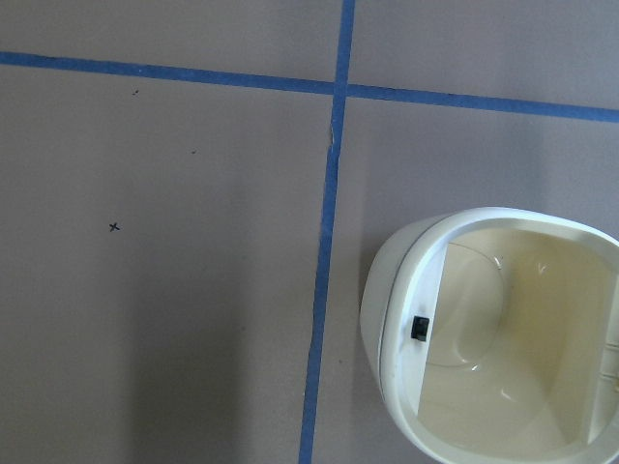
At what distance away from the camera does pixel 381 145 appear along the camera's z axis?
35.5 cm

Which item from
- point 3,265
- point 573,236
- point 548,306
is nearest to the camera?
point 573,236

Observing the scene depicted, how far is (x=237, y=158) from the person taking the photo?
0.35 metres

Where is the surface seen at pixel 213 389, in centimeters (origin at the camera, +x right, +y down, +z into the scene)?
(-7.7, 12.5, 35.3)

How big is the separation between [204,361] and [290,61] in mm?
246

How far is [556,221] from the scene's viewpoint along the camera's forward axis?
217 millimetres

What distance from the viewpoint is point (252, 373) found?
0.35m

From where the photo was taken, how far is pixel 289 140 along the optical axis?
35.3 centimetres

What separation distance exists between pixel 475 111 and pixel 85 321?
0.35 meters

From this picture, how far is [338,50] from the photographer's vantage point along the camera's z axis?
353mm

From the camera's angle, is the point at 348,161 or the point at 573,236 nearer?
the point at 573,236

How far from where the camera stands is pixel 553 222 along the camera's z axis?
0.22 meters

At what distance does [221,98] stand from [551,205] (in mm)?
277

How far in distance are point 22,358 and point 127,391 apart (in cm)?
8.6

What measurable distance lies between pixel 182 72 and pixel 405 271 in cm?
24.4

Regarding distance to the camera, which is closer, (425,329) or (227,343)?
(425,329)

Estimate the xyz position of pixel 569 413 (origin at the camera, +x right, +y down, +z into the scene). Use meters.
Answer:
(0.154, 0.109, 0.265)

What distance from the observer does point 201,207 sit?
352 millimetres

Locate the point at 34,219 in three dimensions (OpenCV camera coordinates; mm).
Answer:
(-216, -8, 348)

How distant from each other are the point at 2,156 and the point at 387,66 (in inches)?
12.18

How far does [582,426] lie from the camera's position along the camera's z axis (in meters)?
0.25

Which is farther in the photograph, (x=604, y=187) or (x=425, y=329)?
(x=604, y=187)

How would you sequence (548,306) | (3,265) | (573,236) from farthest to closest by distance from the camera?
(3,265), (548,306), (573,236)
